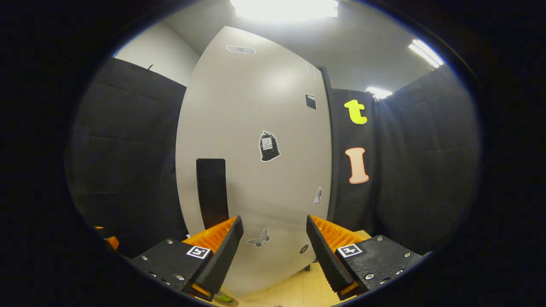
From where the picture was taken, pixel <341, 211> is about 82.1 cm away.
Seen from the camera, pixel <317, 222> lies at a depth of 12.5 cm.
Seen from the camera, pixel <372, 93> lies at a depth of 101.3 cm.
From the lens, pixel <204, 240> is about 8.2 cm away.
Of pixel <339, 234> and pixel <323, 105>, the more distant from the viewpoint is pixel <323, 105>.
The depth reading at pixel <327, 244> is 7.9 cm.
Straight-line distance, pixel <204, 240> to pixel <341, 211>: 98.9 cm.
